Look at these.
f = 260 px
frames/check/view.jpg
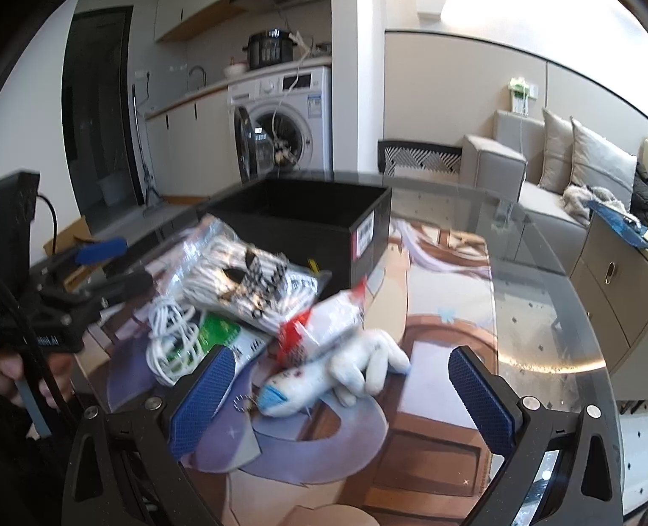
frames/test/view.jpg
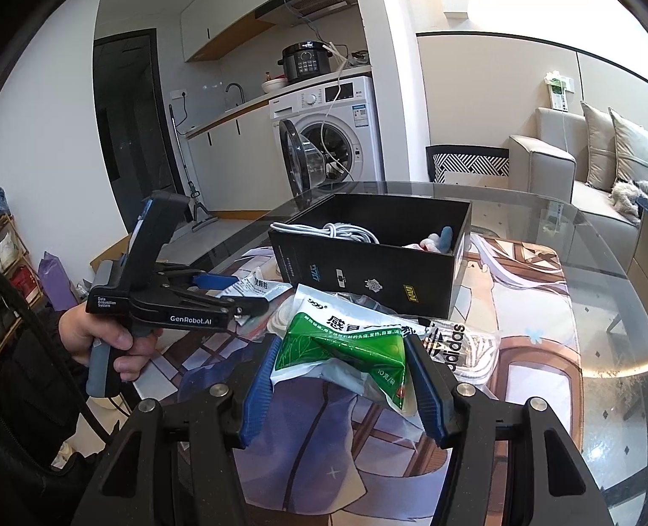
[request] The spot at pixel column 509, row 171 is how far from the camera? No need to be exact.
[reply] 1156 mm.
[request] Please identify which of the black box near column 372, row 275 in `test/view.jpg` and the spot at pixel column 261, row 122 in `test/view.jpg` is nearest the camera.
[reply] The black box near column 372, row 275 in `test/view.jpg`.
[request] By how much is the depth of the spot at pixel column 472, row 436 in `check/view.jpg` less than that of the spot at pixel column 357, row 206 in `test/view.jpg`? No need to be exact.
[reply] 205 mm.
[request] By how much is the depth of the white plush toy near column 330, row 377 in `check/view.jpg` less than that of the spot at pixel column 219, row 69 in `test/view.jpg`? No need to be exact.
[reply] 1793 mm.
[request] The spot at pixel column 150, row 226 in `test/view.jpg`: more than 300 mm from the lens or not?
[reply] No.
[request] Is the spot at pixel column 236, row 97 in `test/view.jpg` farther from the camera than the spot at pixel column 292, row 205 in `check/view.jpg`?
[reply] Yes.
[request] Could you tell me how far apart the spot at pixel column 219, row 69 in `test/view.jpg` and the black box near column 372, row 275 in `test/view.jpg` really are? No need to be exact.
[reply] 2863 mm.
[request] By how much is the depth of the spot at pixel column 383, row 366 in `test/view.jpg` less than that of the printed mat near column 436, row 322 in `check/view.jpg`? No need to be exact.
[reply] 100 mm.
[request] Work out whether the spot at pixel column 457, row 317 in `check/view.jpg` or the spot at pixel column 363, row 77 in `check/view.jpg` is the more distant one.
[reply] The spot at pixel column 363, row 77 in `check/view.jpg`.
